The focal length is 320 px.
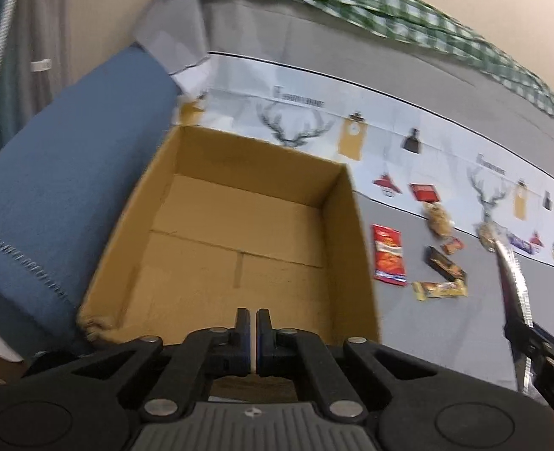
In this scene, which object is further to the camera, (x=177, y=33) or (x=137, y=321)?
(x=177, y=33)

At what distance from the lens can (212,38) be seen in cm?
60.5

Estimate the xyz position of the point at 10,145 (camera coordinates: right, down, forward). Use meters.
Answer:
(-0.316, -0.102, 0.268)

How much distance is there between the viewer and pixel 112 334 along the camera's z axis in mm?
220

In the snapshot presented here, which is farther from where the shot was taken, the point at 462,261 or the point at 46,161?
the point at 462,261

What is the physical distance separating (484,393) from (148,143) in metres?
0.48

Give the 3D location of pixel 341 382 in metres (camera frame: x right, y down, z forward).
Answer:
(0.016, 0.038, 0.070)

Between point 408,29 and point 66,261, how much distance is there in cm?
82.4

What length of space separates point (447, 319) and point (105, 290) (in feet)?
1.76

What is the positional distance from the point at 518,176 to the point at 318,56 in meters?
0.73

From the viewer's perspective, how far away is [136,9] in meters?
0.68

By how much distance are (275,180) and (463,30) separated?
71.0 centimetres

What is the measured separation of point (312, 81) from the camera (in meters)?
0.69

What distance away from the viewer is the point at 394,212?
665 mm

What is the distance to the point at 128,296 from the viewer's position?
1.084ft

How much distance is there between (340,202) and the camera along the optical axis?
1.577 ft

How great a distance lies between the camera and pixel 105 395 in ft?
0.18

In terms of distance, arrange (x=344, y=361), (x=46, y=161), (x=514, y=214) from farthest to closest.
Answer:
(x=514, y=214), (x=46, y=161), (x=344, y=361)

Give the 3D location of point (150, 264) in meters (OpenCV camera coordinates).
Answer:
(-0.163, 0.050, 0.382)

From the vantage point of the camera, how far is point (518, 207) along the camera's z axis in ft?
2.58

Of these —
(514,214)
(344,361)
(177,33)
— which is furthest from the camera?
(514,214)

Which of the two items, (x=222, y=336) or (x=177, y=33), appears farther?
(x=177, y=33)

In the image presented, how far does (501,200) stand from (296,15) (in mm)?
771
